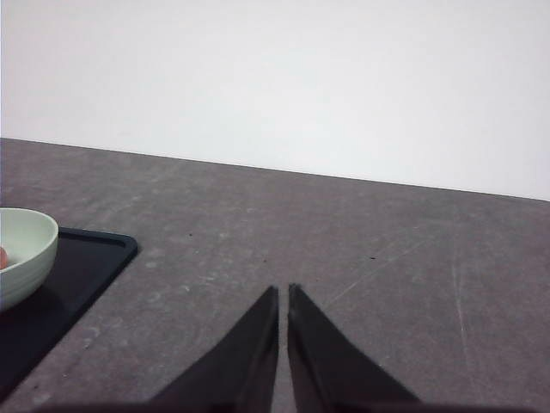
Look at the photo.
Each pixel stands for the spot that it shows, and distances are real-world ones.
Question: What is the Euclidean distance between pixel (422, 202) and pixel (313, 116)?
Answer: 24.1 centimetres

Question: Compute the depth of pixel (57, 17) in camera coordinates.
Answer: 68.4 centimetres

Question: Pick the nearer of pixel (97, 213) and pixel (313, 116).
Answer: pixel (97, 213)

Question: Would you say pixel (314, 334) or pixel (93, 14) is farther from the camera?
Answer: pixel (93, 14)

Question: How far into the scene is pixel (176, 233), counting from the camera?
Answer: 48.5 centimetres

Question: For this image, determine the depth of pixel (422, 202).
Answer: 65.2 centimetres

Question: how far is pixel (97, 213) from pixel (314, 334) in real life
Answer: 49.5 centimetres

